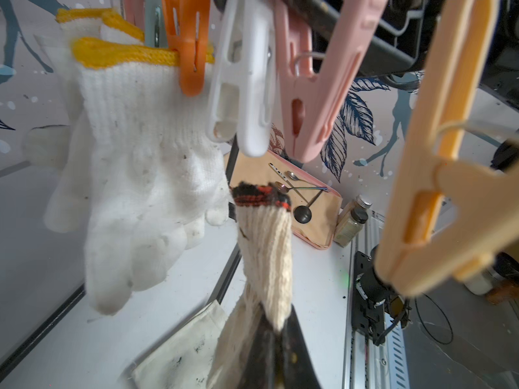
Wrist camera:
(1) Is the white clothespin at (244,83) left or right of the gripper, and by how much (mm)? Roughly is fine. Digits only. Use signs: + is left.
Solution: 10
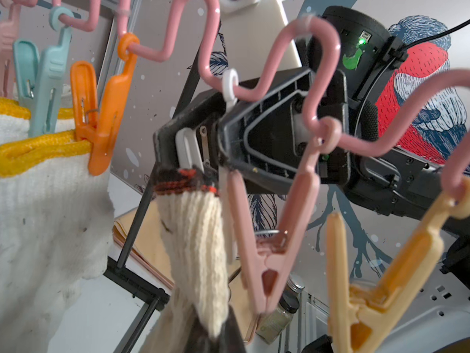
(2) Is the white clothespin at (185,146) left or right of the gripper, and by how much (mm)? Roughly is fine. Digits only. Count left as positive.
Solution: 10
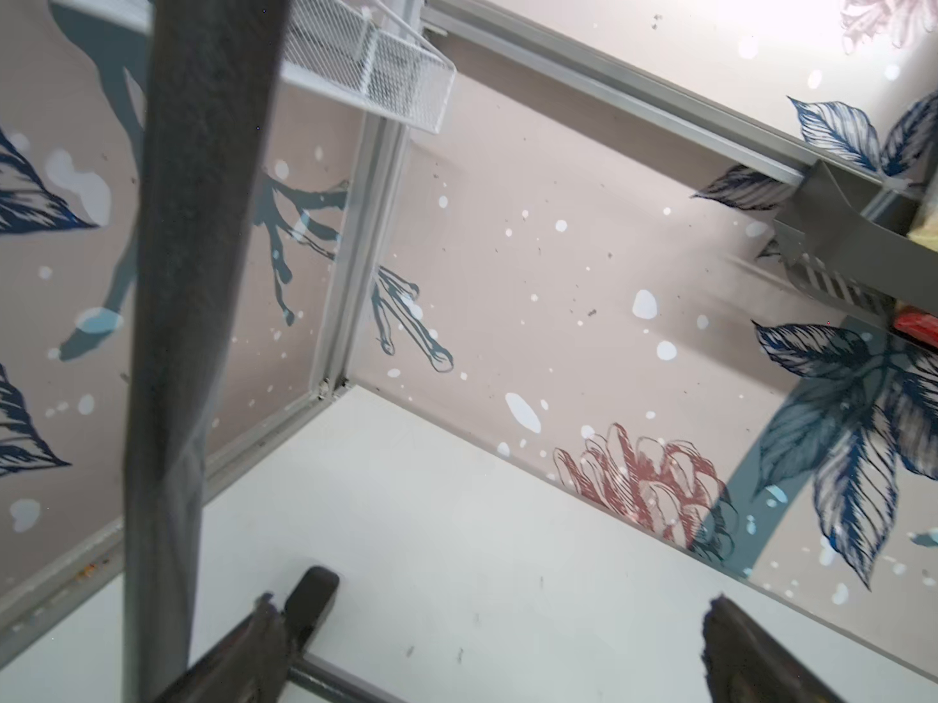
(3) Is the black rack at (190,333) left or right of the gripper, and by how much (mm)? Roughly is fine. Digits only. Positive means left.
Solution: 53
